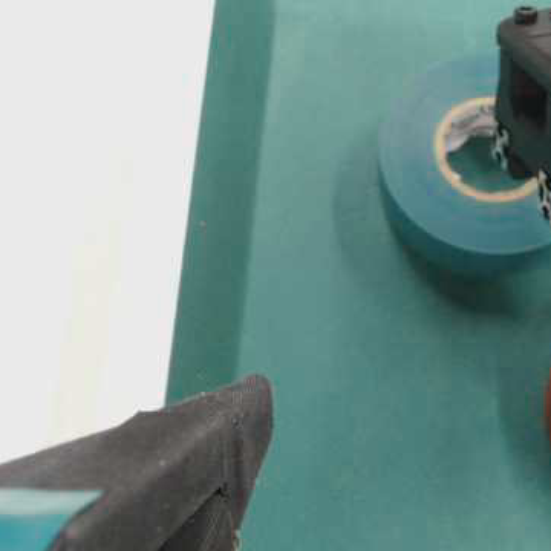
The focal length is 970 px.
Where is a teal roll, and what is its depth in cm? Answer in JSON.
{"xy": [473, 230], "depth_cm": 28.7}
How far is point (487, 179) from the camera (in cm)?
31.1
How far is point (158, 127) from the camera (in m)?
0.261
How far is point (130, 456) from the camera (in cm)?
11.9
